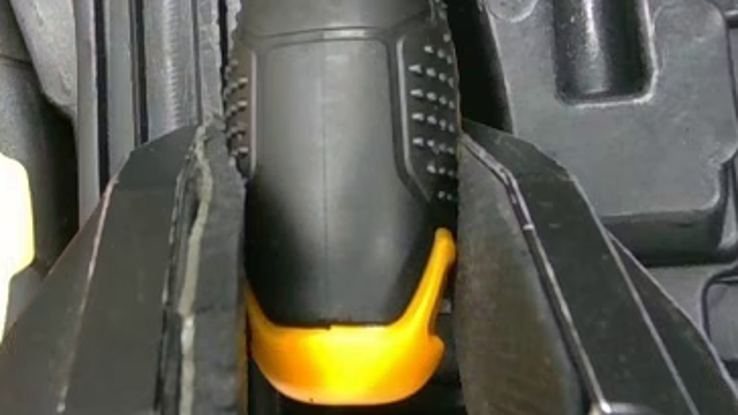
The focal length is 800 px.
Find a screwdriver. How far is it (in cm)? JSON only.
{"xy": [342, 72], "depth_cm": 8.4}
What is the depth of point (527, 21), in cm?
11.1
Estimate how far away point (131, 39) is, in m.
0.114
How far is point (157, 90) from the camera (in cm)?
11.3
